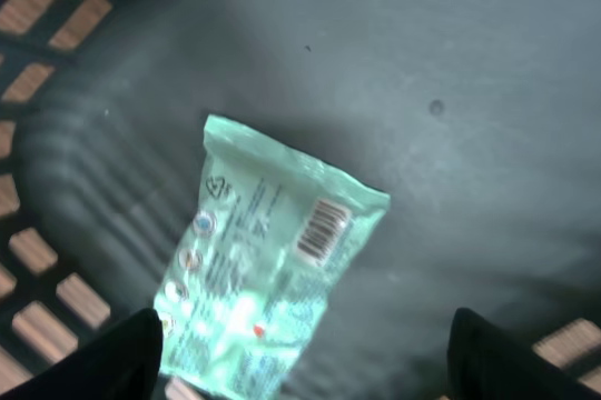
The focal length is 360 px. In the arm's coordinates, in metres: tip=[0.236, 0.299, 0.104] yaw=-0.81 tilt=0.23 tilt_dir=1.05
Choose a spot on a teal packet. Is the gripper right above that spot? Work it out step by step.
Teal packet: at (276, 237)
Going straight down, the gripper lands at: (306, 242)
Offset right in the image ≈ -0.013 m
Offset up in the image ≈ 0.002 m
Image right, in the arm's axes = (cos(yaw), sin(yaw)) = (cos(-0.81), sin(-0.81)) = (0.689, -0.724)
Image up, in the arm's axes = (-sin(yaw), cos(yaw)) = (0.724, 0.689)
Move = offset right × image right + offset up × image up = -0.013 × (0.689, -0.724) + 0.002 × (0.724, 0.689) = (-0.008, 0.011) m
Target = tip + move = (0.236, 0.299) + (-0.008, 0.011) = (0.228, 0.310) m
Distance to move = √((-0.008)² + 0.011²) = 0.014 m
Lined up (within 0.02 m)? 0.014 < 0.02, so yes
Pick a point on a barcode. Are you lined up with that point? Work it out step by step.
Barcode: at (331, 217)
Going straight down, the gripper lands at: (306, 242)
Offset right in the image ≈ 0.010 m
Offset up in the image ≈ 0.011 m
Image right, in the arm's axes = (cos(yaw), sin(yaw)) = (cos(-0.81), sin(-0.81)) = (0.689, -0.724)
Image up, in the arm's axes = (-sin(yaw), cos(yaw)) = (0.724, 0.689)
Move = offset right × image right + offset up × image up = 0.010 × (0.689, -0.724) + 0.011 × (0.724, 0.689) = (0.015, 0.000) m
Target = tip + move = (0.236, 0.299) + (0.015, 0.000) = (0.251, 0.299) m
Distance to move = √(0.015² + 0.000²) = 0.015 m
Lined up (within 0.02 m)? 0.015 < 0.02, so yes
